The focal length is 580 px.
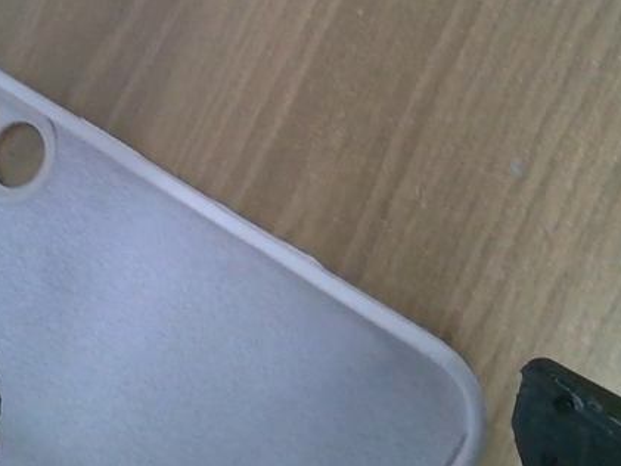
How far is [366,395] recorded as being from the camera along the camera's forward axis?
11.8cm

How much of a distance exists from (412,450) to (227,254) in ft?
0.174

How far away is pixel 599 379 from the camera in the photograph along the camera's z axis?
0.114 m

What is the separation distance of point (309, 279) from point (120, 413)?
5.1 centimetres

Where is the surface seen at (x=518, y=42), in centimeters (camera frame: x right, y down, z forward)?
(4.2, -3.9, 12.0)

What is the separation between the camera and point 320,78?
0.410 ft

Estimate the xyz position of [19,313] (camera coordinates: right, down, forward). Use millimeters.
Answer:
(-67, 19, 129)

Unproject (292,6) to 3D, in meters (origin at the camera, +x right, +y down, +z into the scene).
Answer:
(-0.004, -0.051, 0.127)

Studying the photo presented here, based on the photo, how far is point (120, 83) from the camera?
0.132 meters

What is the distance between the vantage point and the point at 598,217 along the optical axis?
0.116m

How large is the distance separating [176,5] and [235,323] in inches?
2.95

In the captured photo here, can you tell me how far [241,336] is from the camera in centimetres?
12.1

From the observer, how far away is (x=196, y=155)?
128 millimetres

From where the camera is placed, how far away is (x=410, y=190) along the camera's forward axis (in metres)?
0.121

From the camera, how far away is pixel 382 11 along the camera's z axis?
0.407 feet

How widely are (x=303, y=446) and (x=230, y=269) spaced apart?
0.125ft

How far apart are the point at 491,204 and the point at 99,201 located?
0.084 m
